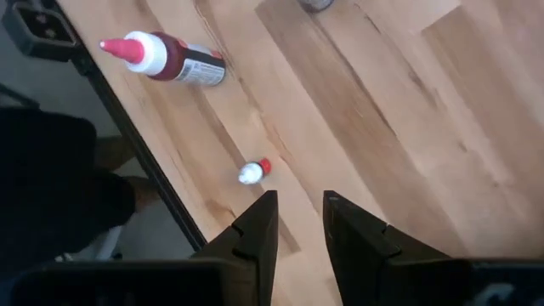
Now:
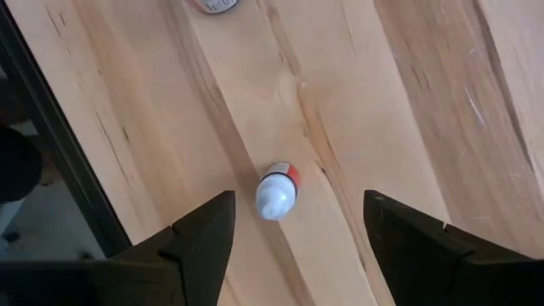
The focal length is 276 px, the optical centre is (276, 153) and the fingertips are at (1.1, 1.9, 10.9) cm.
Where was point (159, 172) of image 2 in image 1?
[199, 173]
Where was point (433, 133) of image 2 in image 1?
[338, 128]
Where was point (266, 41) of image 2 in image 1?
[241, 95]
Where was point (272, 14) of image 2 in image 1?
[241, 81]
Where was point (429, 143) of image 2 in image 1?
[337, 135]
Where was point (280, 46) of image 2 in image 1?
[248, 96]
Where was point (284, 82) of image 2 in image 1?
[253, 114]
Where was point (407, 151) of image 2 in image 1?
[326, 141]
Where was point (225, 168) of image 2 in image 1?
[232, 165]
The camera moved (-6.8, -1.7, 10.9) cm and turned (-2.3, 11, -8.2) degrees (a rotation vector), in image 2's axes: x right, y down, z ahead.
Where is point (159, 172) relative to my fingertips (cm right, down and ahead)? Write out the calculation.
In image 1: (199, 173)
Lens distortion: small
Corrected for the turn = (199, 173) rotated by (2.3, -11, 8.2) degrees = (137, 147)
Parallax in y = 147 − 172 = -25 px
Pixels from centre = 147 − 153 = -6 px
Depth = (focal length × move down − pixels from centre × move ahead) / parallax = (276 × (-1.7) − (-6) × 10.9) / (-25) = (-469.2 − (-65.4)) / (-25) = -403.8 / (-25) = 16.2 cm
Right of the camera = (x − centre x) × depth / focal length = (159 − 276) × 16.2 / 276 = -6.9 cm
Down from the camera = (y − centre y) × depth / focal length = (172 − 153) × 16.2 / 276 = 1.1 cm
Offset = (right, down, depth) − fingertips = (-6.9, 1.1, 16.2) − (1.1, 1.9, 10.9) = (-8.0, -0.8, 5.3) cm
Between the fingers? no
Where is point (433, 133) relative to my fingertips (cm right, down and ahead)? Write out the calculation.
In image 1: (338, 128)
Lens distortion: small
Corrected for the turn = (338, 128) rotated by (2.3, -11, 8.2) degrees = (288, 123)
Parallax in x = 288 − 433 = -145 px
Pixels from centre = 288 − 276 = 12 px
Depth = (focal length × move right − pixels from centre × move ahead) / parallax = (276 × (-6.8) − 12 × 10.9) / (-145) = (-1876.8 − 130.8) / (-145) = -2007.6 / (-145) = 13.8 cm
Right of the camera = (x − centre x) × depth / focal length = (433 − 276) × 13.8 / 276 = 7.8 cm
Down from the camera = (y − centre y) × depth / focal length = (133 − 153) × 13.8 / 276 = -1.0 cm
Offset = (right, down, depth) − fingertips = (7.8, -1.0, 13.8) − (1.1, 1.9, 10.9) = (6.7, -2.9, 2.9) cm
Between the fingers? no
